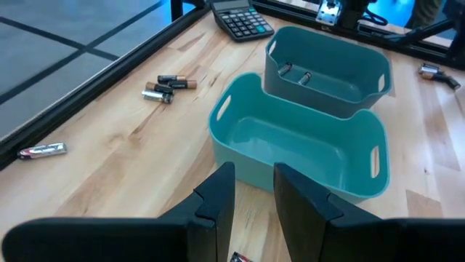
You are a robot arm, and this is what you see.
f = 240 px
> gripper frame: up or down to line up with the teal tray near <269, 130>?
down
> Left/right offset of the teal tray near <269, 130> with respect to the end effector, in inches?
right 1.7 inches
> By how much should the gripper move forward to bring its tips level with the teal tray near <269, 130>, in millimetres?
253 millimetres
